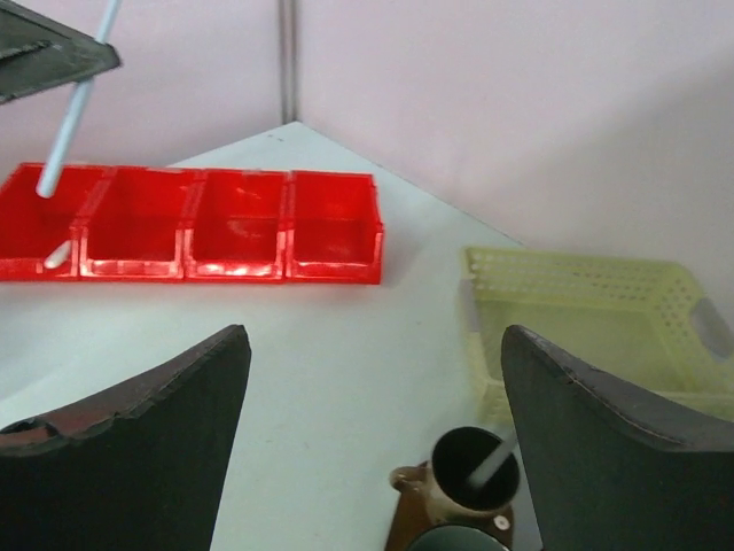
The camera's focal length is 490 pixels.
<question>Along the viewing direction, how far away is the small dark brown mug at 473,458? Use inches.</question>
<answer>15.3in</answer>
<question>From the viewpoint of this shot, is pixel 209,452 under 3in away? Answer yes or no.</question>
<answer>no</answer>
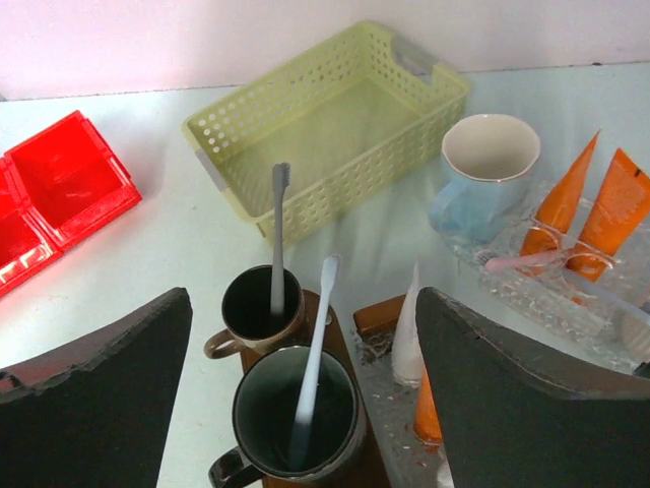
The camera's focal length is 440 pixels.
<question>Along the viewing direction, how far away is the small brown mug at 259,305? Use inches.</question>
<answer>15.0in</answer>
<question>From the viewpoint of this shot, is the dark green mug at 264,406 under 30in away? Answer yes or no.</question>
<answer>yes</answer>
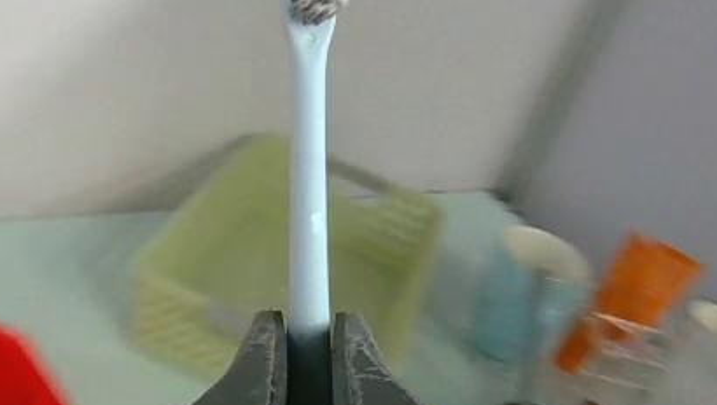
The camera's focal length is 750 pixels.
<question>Along the viewing direction, how far away is pixel 175,362? Use inches.</question>
<answer>22.7in</answer>
<question>From the viewpoint of this shot, is pixel 215,42 under 10in away? Answer yes or no.</question>
<answer>no</answer>
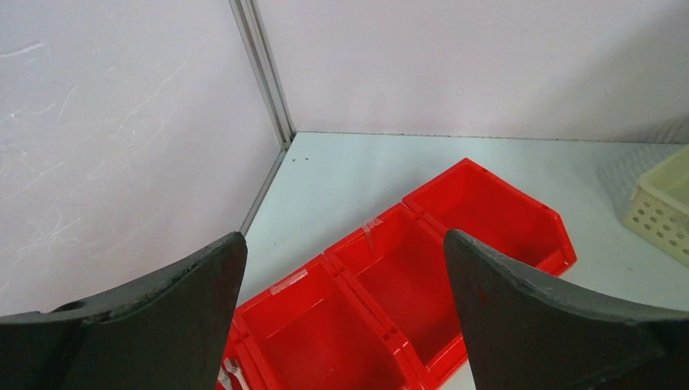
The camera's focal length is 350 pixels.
<question>Along the viewing direction, how far away is the red compartmented bin at 422,284? Use inches.</question>
<answer>17.6in</answer>
<question>From the viewpoint of this shot, is pixel 182,342 under 2in away? Answer yes or no.</question>
<answer>no</answer>
